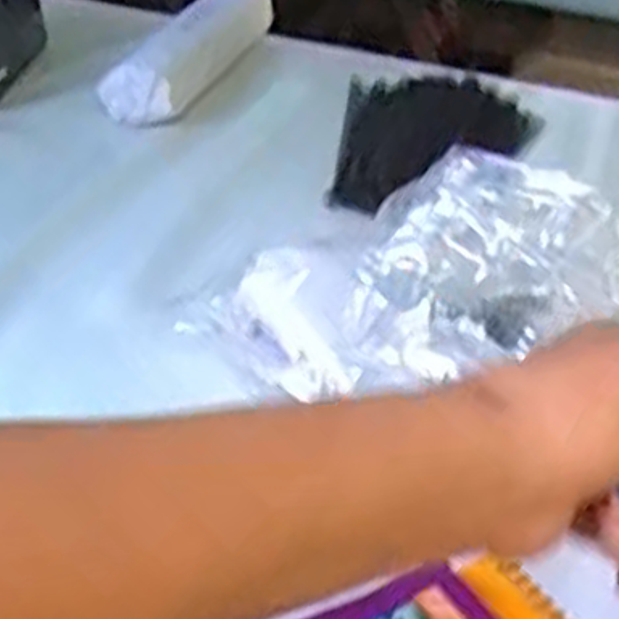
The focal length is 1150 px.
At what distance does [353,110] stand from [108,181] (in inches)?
10.70

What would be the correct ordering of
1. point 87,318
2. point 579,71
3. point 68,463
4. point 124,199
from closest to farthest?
point 68,463
point 87,318
point 124,199
point 579,71

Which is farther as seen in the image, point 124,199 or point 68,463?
point 124,199

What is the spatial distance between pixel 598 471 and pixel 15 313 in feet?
2.05

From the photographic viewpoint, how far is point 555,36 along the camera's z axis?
2.49 m

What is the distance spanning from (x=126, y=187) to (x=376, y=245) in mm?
355

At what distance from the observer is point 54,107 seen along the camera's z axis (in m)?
1.12

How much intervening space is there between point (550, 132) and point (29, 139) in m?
0.51

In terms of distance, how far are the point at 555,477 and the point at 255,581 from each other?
8.4 centimetres

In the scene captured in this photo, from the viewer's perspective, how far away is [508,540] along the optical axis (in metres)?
0.32

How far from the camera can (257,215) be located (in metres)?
0.99

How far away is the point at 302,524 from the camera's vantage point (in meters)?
0.27

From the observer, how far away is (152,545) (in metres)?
0.25

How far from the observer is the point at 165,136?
3.583ft

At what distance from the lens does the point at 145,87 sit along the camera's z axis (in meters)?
1.06

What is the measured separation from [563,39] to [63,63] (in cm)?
150.9

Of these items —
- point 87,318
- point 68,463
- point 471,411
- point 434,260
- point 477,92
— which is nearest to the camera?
point 68,463

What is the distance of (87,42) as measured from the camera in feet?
4.27

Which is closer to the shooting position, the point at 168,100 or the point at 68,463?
the point at 68,463

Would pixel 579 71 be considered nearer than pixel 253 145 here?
No

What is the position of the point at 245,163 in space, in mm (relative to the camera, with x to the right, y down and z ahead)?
(-60, -136, 1077)

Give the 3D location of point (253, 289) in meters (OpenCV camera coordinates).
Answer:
(-0.037, -0.013, 0.769)

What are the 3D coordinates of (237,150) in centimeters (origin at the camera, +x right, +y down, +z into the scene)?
(-6.8, -15.0, 109.3)
